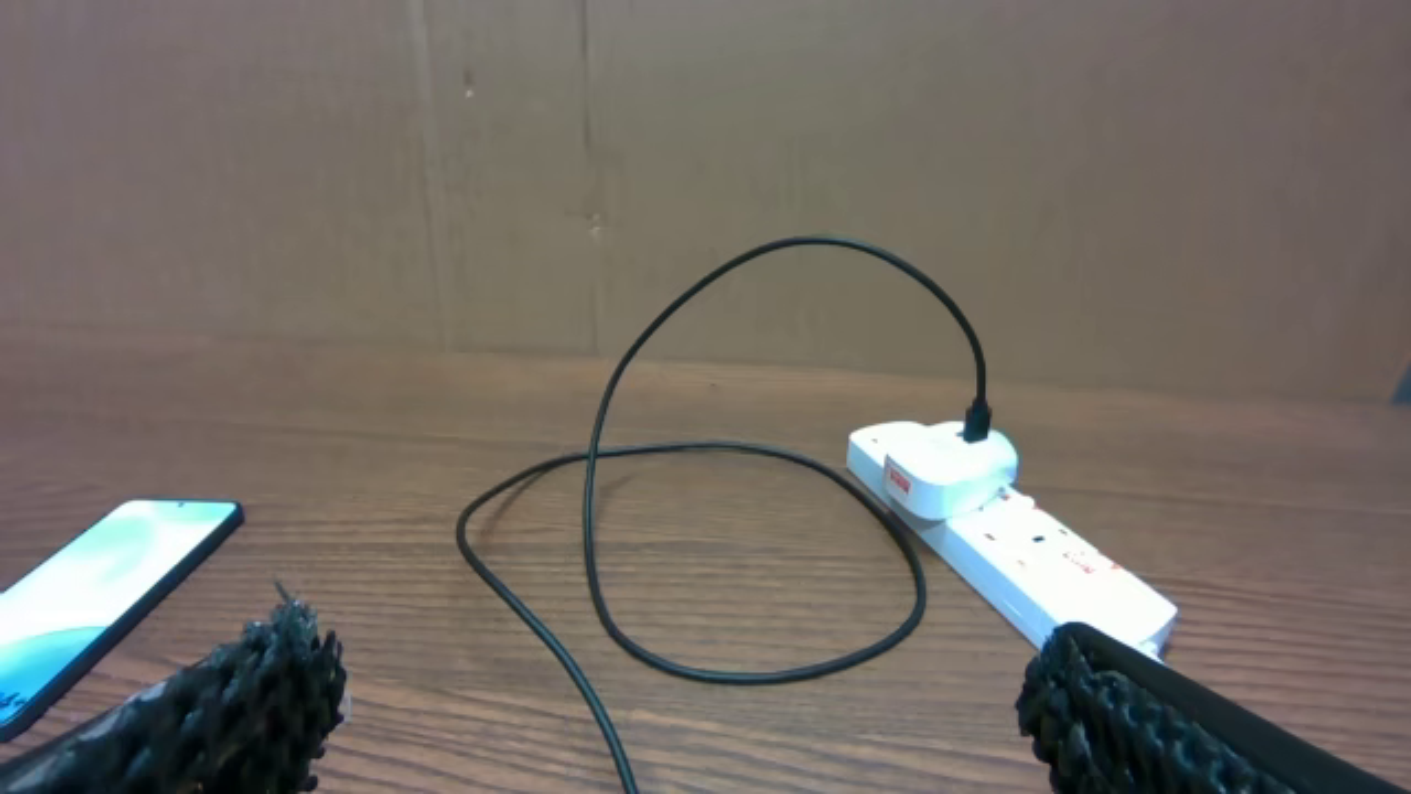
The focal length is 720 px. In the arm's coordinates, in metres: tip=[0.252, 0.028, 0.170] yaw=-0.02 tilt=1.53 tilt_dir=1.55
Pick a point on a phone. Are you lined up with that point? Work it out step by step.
Phone: at (80, 598)
Where the gripper would land if it went straight down: below the picture
Error right in the picture: about -0.307 m
Error up in the picture: about 0.195 m
Picture right, in the arm's axes = (cos(yaw), sin(yaw)) = (cos(-0.02), sin(-0.02)) = (1.000, -0.020)
Picture up, in the arm's axes = (-sin(yaw), cos(yaw)) = (0.020, 1.000)
Move = error right * picture right + error up * picture up = -0.307 * (1.000, -0.020) + 0.195 * (0.020, 1.000) = (-0.303, 0.201) m
New position = tip + move = (0.252, 0.028) + (-0.303, 0.201) = (-0.051, 0.229) m
Length of the move = sqrt((-0.303)^2 + 0.201^2) = 0.364 m
Lined up (within 0.02 m)? 0.364 >= 0.02, so no
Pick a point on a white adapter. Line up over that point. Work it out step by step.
White adapter: at (938, 477)
Where the gripper would land if it went straight down: below the picture
Error right in the picture: about 0.124 m
Error up in the picture: about 0.249 m
Picture right, in the arm's axes = (cos(yaw), sin(yaw)) = (cos(-0.02), sin(-0.02)) = (1.000, -0.020)
Picture up, in the arm's axes = (-sin(yaw), cos(yaw)) = (0.020, 1.000)
Move = error right * picture right + error up * picture up = 0.124 * (1.000, -0.020) + 0.249 * (0.020, 1.000) = (0.129, 0.247) m
New position = tip + move = (0.252, 0.028) + (0.129, 0.247) = (0.381, 0.275) m
Length of the move = sqrt(0.129^2 + 0.247^2) = 0.279 m
Lined up before the move (within 0.02 m)? 0.279 >= 0.02, so no
